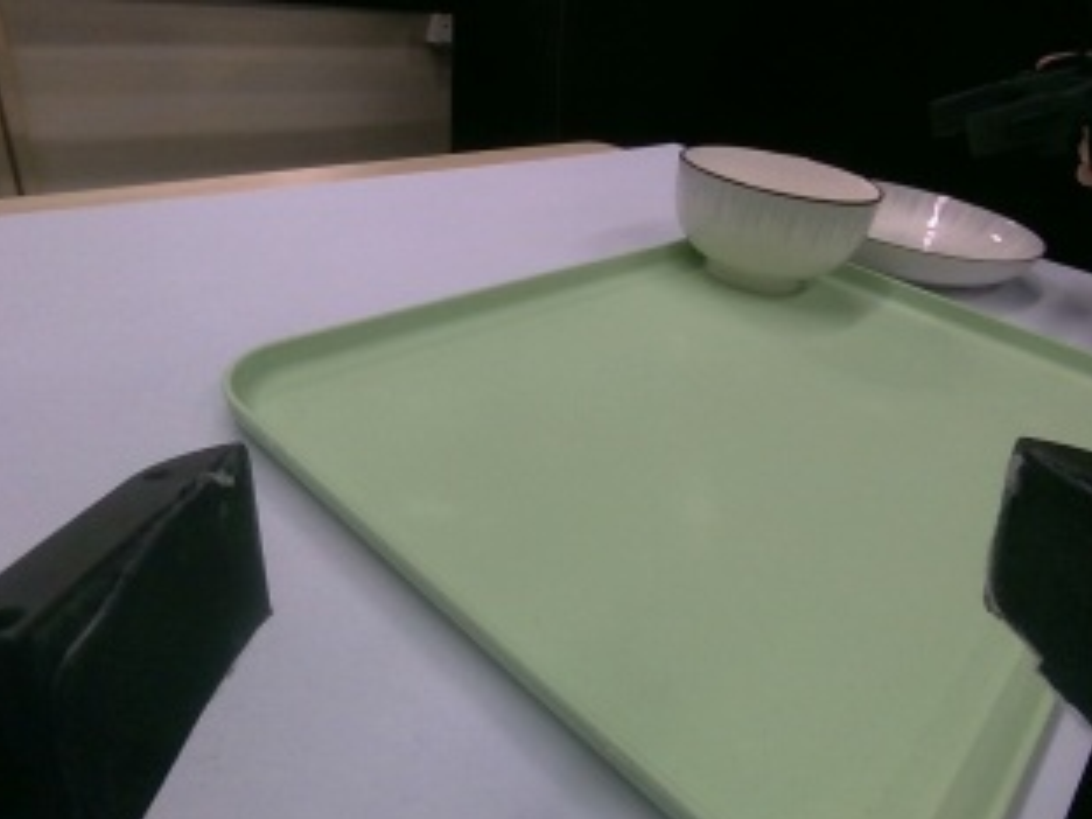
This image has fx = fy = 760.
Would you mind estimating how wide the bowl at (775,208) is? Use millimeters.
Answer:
98 mm
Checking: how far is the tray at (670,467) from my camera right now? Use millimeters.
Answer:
274 mm
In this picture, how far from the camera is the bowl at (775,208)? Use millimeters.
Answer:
386 mm
